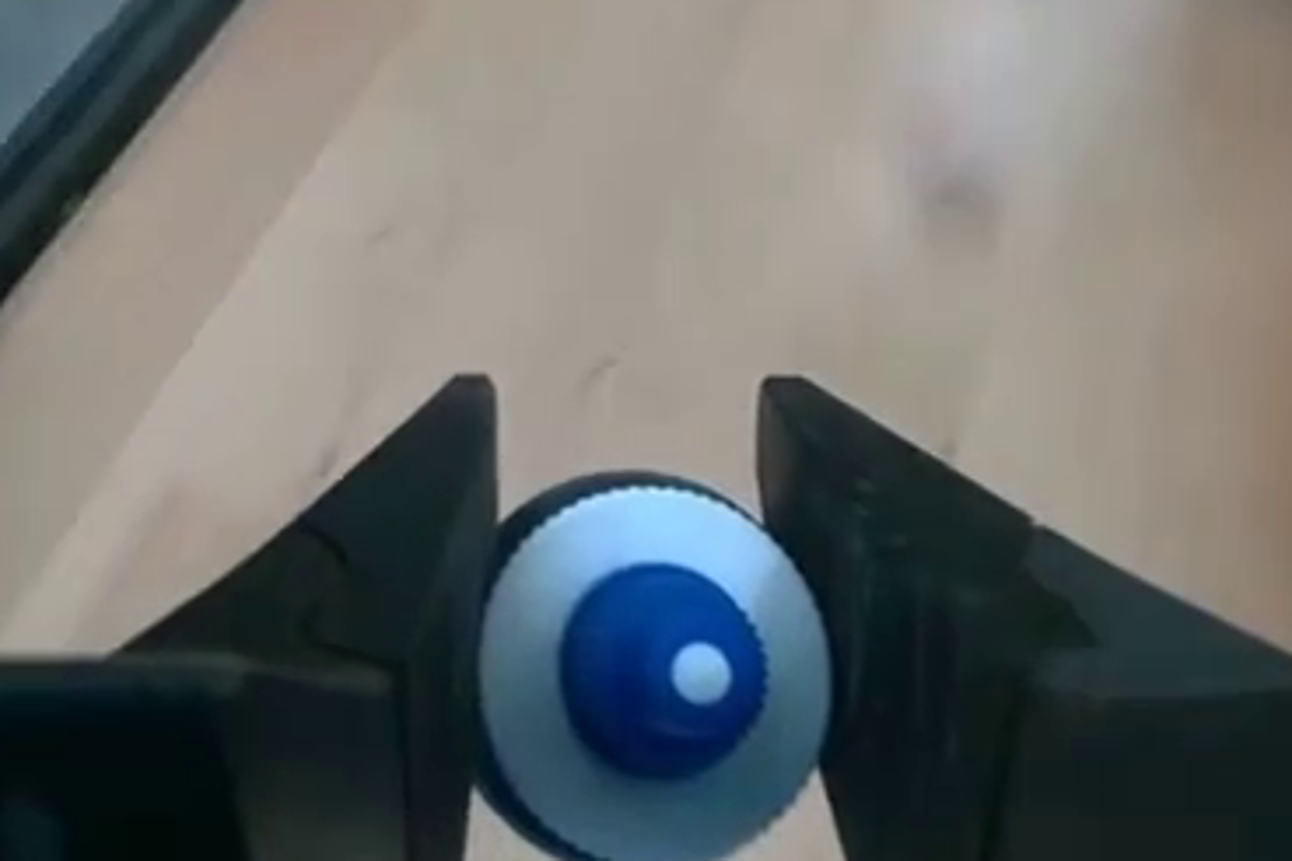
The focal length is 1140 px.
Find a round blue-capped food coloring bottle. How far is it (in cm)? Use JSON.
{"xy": [656, 652], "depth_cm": 7.7}
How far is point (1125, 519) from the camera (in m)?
0.280
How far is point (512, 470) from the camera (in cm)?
27.0
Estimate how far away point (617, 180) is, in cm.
31.7
